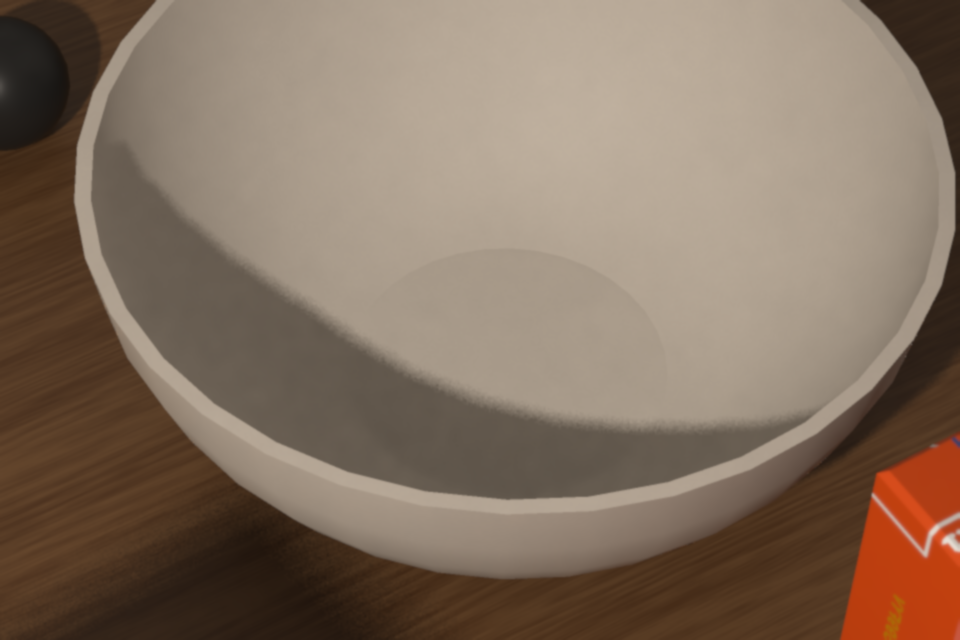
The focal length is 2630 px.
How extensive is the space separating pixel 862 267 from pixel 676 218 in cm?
5.2

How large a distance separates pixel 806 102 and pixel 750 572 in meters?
0.10

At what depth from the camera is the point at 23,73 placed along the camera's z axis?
559 mm

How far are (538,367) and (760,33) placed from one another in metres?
0.08

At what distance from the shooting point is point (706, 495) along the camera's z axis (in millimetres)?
446

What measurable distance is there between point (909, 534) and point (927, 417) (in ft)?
0.92

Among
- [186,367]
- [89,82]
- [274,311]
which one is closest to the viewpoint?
[186,367]

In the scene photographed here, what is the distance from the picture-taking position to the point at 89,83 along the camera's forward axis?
594mm

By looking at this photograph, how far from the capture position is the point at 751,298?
0.54 m

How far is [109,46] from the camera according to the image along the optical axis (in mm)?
601

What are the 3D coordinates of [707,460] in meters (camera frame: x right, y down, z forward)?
(0.045, 0.028, 0.516)

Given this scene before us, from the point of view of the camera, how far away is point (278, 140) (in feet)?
1.80

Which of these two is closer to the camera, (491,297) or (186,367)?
(186,367)

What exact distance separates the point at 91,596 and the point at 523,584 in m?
0.08

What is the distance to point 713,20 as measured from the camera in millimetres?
546

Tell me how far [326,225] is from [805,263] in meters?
0.10

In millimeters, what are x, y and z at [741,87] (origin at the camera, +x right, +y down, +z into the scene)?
(54, -48, 546)

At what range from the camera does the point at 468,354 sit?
539mm

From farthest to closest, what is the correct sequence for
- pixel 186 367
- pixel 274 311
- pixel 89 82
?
pixel 89 82
pixel 274 311
pixel 186 367

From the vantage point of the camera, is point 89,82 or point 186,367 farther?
point 89,82

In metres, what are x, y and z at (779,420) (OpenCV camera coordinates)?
(0.058, 0.020, 0.511)

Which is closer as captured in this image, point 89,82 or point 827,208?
point 827,208

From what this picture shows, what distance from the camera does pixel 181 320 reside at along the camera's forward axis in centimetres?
51.4
